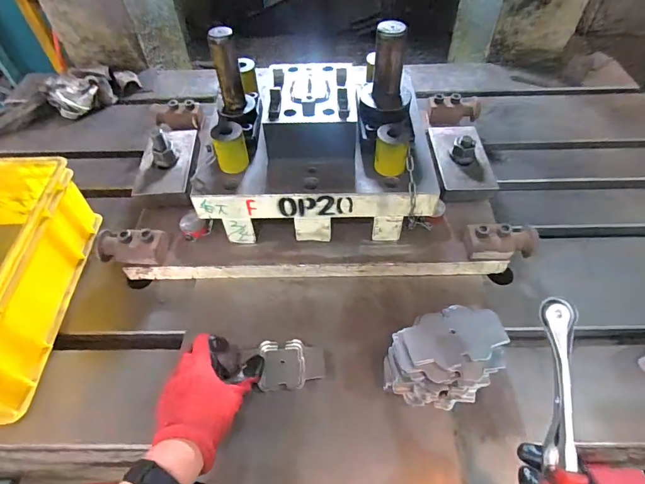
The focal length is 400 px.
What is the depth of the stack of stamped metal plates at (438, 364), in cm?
45.7
